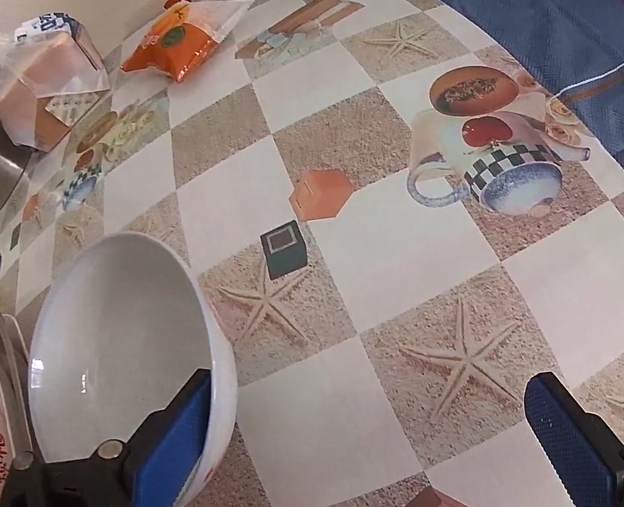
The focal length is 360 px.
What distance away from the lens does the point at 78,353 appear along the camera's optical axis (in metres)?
0.142

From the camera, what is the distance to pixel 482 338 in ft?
0.404

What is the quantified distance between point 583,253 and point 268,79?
8.16 inches

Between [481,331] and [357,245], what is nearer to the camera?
[481,331]

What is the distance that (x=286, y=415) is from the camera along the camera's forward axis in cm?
13.7

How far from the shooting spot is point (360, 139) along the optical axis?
0.175m

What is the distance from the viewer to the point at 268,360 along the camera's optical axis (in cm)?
14.8

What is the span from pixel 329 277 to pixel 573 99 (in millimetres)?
164

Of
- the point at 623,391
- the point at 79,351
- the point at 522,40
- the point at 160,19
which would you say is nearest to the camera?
the point at 623,391

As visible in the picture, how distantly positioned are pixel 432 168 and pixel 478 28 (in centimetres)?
12.4

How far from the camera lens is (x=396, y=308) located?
13.9 cm

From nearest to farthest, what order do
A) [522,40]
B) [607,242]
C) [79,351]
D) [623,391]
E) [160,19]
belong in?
[623,391]
[607,242]
[79,351]
[522,40]
[160,19]

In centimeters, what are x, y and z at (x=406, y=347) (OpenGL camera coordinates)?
(3.5, -3.6, -13.2)

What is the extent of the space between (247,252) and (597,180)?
6.73 inches

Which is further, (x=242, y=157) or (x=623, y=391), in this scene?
(x=242, y=157)

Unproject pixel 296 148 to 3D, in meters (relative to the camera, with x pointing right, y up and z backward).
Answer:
(-0.009, 0.055, -0.185)

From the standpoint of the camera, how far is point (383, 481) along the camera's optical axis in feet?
0.379

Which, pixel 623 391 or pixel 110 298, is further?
pixel 110 298

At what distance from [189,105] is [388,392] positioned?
8.85 inches

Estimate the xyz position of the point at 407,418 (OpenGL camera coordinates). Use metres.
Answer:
(0.034, -0.062, -0.122)

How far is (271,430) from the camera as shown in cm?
13.6

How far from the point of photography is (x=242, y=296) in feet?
0.535

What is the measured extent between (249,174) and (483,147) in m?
0.120
